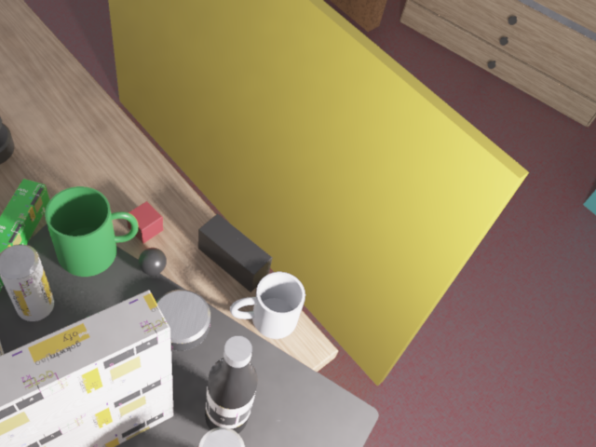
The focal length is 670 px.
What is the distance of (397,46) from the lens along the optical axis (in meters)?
2.321

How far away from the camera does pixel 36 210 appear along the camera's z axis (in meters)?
1.020

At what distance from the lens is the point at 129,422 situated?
0.829m

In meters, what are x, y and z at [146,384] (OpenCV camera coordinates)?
(-0.173, 0.184, 0.758)

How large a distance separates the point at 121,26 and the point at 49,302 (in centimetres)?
100.6

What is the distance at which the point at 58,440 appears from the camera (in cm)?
74.6

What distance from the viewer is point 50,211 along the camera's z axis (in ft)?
3.105

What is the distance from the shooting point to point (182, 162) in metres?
1.865

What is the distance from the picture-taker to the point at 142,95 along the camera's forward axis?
1.841 meters

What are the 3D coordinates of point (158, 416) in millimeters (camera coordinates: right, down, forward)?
(-184, 255, 874)

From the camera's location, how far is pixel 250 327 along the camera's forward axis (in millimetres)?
995

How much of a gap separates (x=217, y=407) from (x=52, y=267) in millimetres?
369

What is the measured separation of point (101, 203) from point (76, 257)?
0.087 metres

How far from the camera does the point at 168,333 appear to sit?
681mm

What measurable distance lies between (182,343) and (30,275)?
0.739 feet

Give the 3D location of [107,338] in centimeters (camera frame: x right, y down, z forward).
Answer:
(-18.9, 11.4, 65.6)

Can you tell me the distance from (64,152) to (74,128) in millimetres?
54
